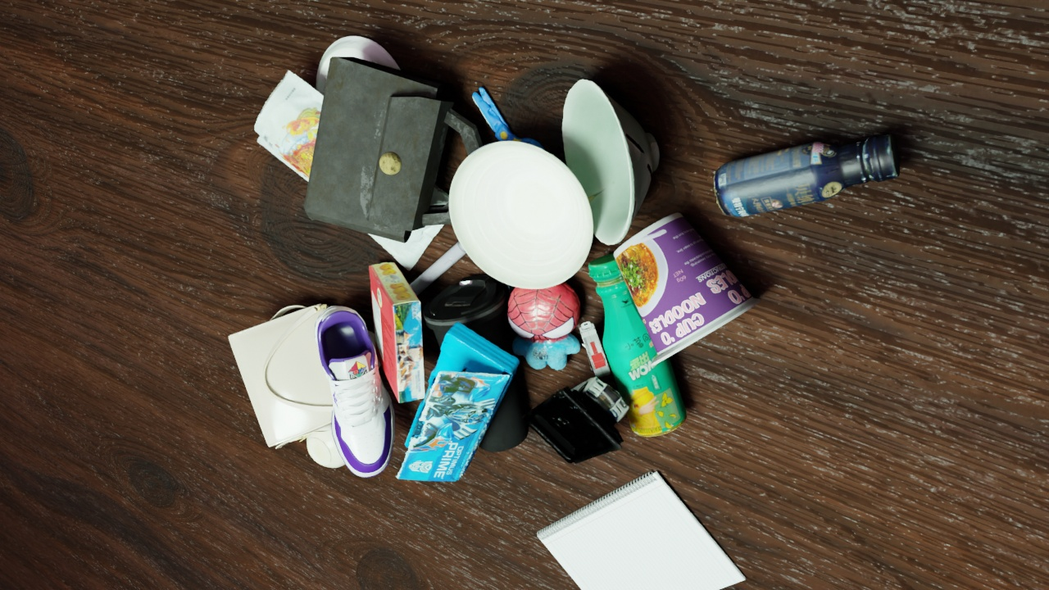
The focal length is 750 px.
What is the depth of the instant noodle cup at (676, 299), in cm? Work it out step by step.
Edges: (642, 229), (706, 336)
Physical size ~ 12.9 cm
Size in the image = sqrt((706 - 642)**2 + (336 - 229)**2) = 125 px
Distance from the camera = focal length * physical size / size in the image = 750 * 12.9 / 125 = 77.4 cm
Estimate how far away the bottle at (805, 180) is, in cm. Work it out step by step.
Edges: (715, 193), (894, 154)
Physical size ~ 17.2 cm
Size in the image = sqrt((894 - 715)**2 + (193 - 154)**2) = 183 px
Distance from the camera = focal length * physical size / size in the image = 750 * 17.2 / 183 = 70.5 cm
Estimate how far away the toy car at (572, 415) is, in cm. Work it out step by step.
Edges: (551, 447), (622, 396)
Physical size ~ 10.4 cm
Size in the image = sqrt((622 - 551)**2 + (447 - 396)**2) = 87 px
Distance from the camera = focal length * physical size / size in the image = 750 * 10.4 / 87 = 89.7 cm
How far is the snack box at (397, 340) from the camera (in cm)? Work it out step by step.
Edges: (391, 262), (407, 402)
Physical size ~ 19.0 cm
Size in the image = sqrt((407 - 391)**2 + (402 - 262)**2) = 141 px
Distance from the camera = focal length * physical size / size in the image = 750 * 19.0 / 141 = 101.1 cm
